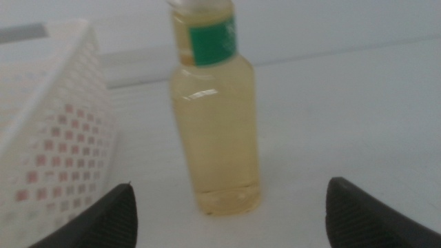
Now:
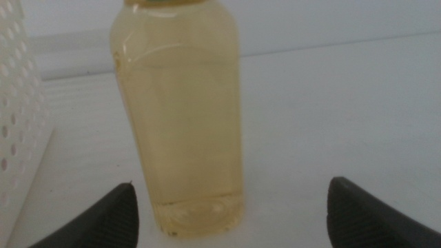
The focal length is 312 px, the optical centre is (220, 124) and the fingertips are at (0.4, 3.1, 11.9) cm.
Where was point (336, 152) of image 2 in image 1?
[340, 153]
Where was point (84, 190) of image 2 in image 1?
[144, 181]
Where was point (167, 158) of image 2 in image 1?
[205, 158]
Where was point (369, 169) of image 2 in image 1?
[365, 168]
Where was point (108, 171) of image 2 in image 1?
[161, 166]
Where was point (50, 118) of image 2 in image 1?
[115, 123]
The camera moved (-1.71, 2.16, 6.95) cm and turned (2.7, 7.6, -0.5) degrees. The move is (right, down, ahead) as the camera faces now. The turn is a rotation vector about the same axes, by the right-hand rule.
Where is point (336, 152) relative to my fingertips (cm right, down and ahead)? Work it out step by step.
Same point in image 1: (340, 153)
Lens distortion: small
With the camera's turn undone = (340, 153) rotated by (-2.7, -7.6, 0.5) degrees = (295, 167)
Disparity in x = 295 - 336 = -41 px
Pixels from centre = 295 - 220 = 75 px
Depth = (focal length * move right - pixels from centre * move ahead) / disparity = (312 * (-1.71) - 75 * 6.95) / (-41) = (-533.52 - 521.25) / (-41) = -1054.77 / (-41) = 25.7 cm
Right of the camera = (x - centre x) * depth / focal length = (336 - 220) * 25.7 / 312 = 9.6 cm
Down from the camera = (y - centre y) * depth / focal length = (152 - 124) * 25.7 / 312 = 2.3 cm
Offset = (right, down, depth) - fingertips = (9.6, 2.3, 25.7) - (0.4, 3.1, 11.9) = (9.2, -0.8, 13.8) cm
Is that point where the fingertips would close? no
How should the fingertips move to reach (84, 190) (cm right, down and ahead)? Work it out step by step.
Same point in image 1: (144, 181)
Lens distortion: small
With the camera's turn undone = (144, 181) rotated by (-2.7, -7.6, 0.5) degrees = (97, 198)
Disparity in x = 97 - 84 = 13 px
Pixels from centre = 97 - 220 = -123 px
Depth = (focal length * move right - pixels from centre * move ahead) / disparity = (312 * (-1.71) - (-123) * 6.95) / 13 = (-533.52 - (-854.85)) / 13 = 321.33 / 13 = 24.7 cm
Right of the camera = (x - centre x) * depth / focal length = (84 - 220) * 24.7 / 312 = -10.8 cm
Down from the camera = (y - centre y) * depth / focal length = (190 - 124) * 24.7 / 312 = 5.2 cm
Offset = (right, down, depth) - fingertips = (-10.8, 5.2, 24.7) - (0.4, 3.1, 11.9) = (-11.2, 2.1, 12.8) cm
Is that point where the fingertips would close? no
